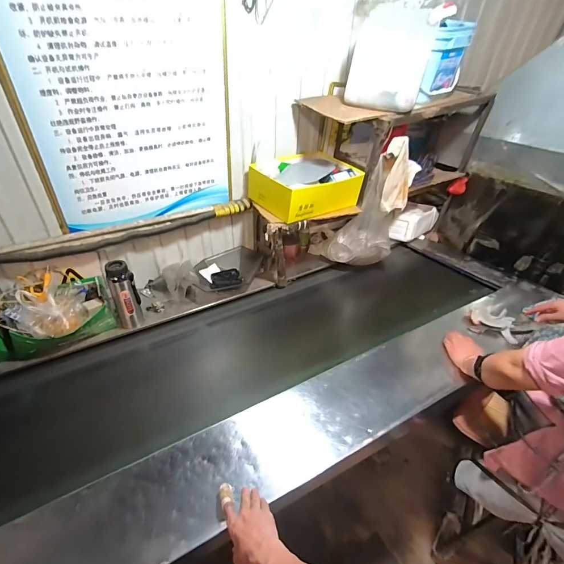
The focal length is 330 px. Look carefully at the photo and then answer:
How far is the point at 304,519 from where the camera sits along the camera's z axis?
130.6cm

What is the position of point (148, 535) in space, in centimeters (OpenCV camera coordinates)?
(-27.0, 51.3, 58.8)

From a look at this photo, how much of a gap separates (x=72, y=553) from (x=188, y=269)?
932mm

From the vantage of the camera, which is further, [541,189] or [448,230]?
[448,230]

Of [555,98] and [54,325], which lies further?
[555,98]

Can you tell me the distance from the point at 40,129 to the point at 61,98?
10.5cm

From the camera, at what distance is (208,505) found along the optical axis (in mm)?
644

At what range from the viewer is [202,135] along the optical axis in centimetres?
117.5

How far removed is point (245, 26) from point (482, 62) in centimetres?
119.3

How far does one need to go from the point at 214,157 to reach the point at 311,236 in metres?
0.631

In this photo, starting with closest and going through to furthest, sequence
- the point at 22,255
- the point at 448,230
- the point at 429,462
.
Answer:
the point at 22,255, the point at 429,462, the point at 448,230

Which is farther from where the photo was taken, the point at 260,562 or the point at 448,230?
the point at 448,230

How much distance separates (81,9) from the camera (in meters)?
0.839

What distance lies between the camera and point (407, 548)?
4.090 feet

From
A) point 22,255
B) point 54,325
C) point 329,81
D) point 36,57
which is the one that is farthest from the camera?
point 329,81

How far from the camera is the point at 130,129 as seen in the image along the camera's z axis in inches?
41.01

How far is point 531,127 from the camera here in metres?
1.475

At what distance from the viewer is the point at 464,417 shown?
101.0 centimetres

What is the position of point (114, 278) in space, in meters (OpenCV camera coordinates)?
(-0.554, -0.006, 1.043)

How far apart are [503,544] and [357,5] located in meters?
1.972

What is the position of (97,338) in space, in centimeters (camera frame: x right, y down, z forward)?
(-66.7, 20.6, 111.0)

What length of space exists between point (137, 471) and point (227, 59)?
1.182 meters

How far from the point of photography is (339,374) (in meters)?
0.975
